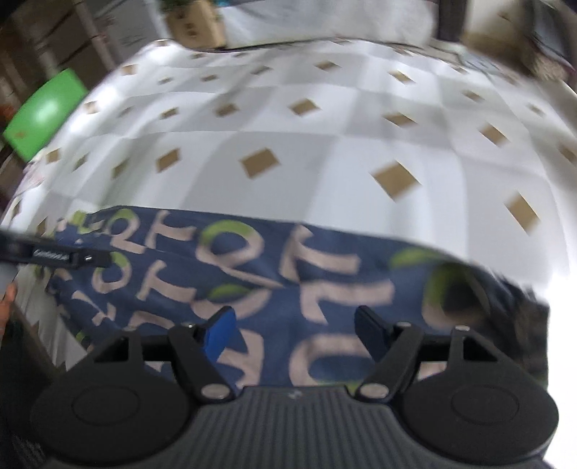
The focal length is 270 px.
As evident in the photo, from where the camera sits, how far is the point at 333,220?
0.912 feet

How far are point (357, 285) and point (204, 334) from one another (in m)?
0.169

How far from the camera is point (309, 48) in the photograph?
59.4 centimetres

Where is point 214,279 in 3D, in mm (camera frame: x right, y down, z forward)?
(-82, 31, 264)

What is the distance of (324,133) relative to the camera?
1.275ft

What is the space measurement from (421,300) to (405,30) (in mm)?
1553

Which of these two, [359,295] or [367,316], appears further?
[359,295]

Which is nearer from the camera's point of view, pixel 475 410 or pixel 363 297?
pixel 475 410

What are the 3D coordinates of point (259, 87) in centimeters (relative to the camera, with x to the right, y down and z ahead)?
(-8.0, -36.4, 52.4)

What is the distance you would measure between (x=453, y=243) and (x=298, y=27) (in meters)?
1.575

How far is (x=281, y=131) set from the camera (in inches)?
15.90

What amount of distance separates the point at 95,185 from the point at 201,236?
1.207 ft

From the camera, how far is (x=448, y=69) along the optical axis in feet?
1.711

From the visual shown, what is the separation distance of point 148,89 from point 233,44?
1029 mm

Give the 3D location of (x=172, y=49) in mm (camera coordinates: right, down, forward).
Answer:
(-452, -740, 714)

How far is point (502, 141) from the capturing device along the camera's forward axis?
0.325 m

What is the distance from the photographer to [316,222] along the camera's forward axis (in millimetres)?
280

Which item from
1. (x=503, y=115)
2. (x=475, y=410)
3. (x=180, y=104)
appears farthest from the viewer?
(x=180, y=104)

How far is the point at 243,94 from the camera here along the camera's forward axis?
52.3 centimetres

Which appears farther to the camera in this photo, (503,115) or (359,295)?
(503,115)

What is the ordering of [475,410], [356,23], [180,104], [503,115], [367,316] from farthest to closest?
[356,23] > [180,104] > [503,115] > [367,316] > [475,410]

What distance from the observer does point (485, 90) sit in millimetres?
449

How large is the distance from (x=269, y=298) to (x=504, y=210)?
0.289 m
